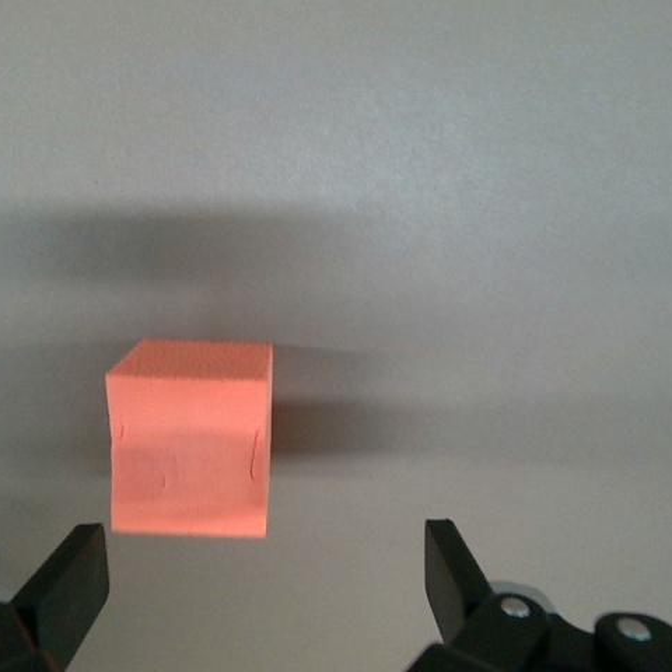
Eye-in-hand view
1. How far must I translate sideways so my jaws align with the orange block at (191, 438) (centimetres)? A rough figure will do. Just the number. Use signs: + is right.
-3
